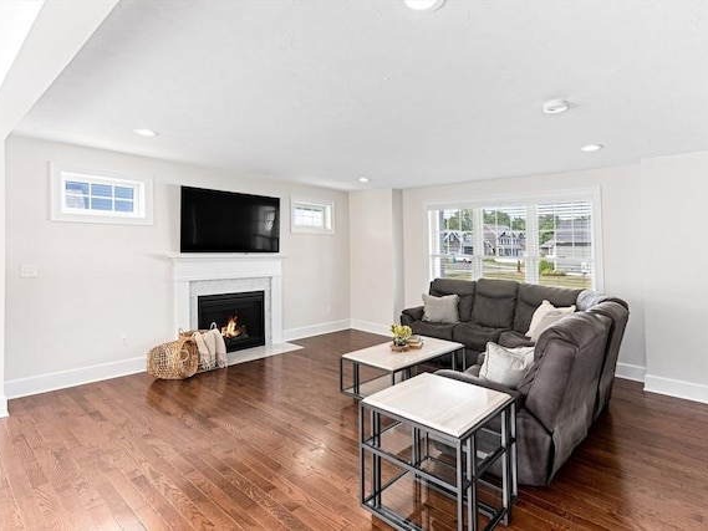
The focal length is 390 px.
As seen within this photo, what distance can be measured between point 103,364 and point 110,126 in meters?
2.64

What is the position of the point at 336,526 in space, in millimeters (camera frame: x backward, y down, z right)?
(-2046, 1384, -92)

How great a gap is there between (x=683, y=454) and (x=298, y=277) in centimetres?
504

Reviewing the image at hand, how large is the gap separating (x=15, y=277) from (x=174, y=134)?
2.17 metres

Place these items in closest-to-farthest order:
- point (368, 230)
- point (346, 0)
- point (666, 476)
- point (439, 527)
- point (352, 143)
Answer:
point (346, 0), point (439, 527), point (666, 476), point (352, 143), point (368, 230)

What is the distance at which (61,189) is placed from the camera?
410 centimetres

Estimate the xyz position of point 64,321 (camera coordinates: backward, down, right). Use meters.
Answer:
(-4.09, 0.60, -3.08)

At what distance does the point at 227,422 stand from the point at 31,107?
9.38 feet

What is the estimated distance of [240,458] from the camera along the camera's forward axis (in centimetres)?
273

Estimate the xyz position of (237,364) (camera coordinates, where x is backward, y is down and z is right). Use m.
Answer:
(-4.95, 1.28, -1.50)

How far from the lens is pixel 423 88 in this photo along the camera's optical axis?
8.16ft

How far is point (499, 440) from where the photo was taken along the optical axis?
2.37 m

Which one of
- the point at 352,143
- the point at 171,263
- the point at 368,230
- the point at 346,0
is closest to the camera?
the point at 346,0

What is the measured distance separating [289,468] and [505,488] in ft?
4.48

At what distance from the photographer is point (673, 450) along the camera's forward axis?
2.84 meters

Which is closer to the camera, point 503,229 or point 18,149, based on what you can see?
point 18,149

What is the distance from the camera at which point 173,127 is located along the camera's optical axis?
3.36 meters

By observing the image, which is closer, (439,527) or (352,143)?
(439,527)

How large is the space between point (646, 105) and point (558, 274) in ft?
9.44

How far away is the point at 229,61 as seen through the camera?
216cm

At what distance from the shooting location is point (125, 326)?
453 cm

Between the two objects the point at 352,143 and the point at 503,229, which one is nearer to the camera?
the point at 352,143

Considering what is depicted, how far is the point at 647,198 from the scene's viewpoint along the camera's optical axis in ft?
13.7
